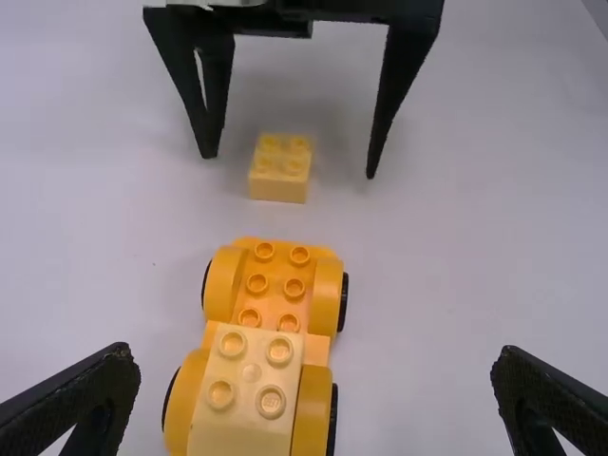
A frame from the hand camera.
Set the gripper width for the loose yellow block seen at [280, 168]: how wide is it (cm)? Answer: I'd estimate 3.2 centimetres.
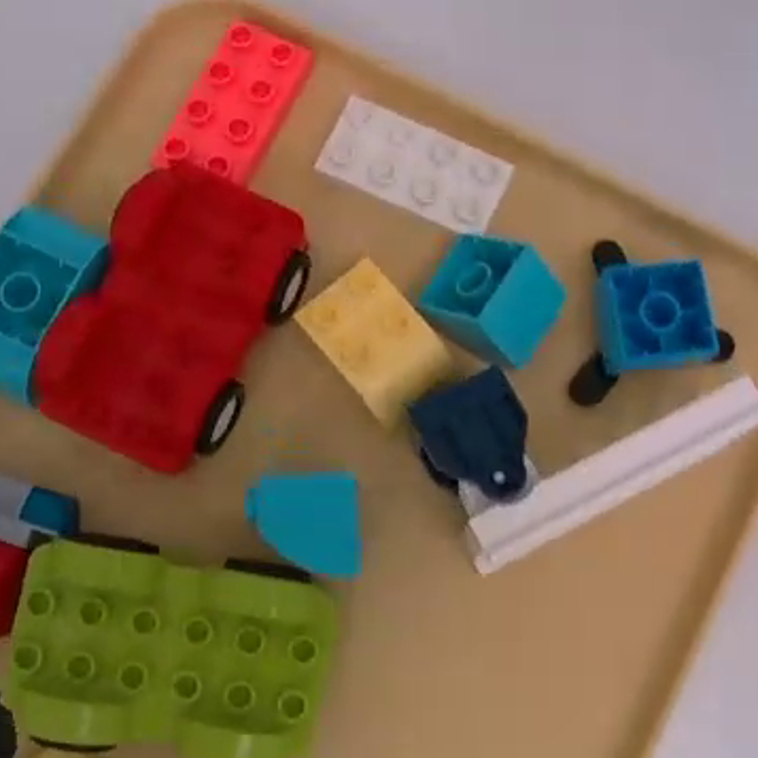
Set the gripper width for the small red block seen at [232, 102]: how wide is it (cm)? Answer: I'd estimate 3.5 centimetres.
